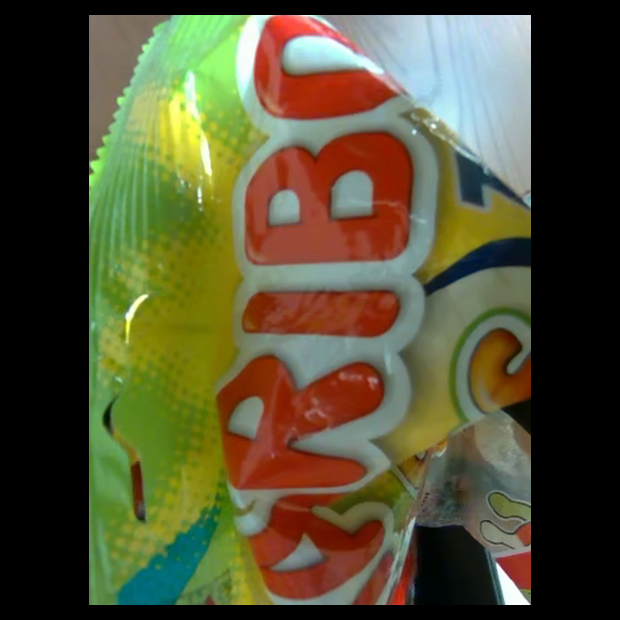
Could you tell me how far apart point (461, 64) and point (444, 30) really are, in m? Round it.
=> 0.07
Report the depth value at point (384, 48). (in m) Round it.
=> 0.47
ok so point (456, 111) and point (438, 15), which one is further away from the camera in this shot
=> point (438, 15)
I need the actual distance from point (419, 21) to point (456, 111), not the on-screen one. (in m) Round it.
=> 0.17
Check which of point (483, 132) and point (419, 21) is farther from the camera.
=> point (419, 21)
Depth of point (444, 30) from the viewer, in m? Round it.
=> 0.52
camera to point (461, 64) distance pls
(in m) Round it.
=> 0.49
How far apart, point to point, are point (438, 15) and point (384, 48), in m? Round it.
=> 0.13
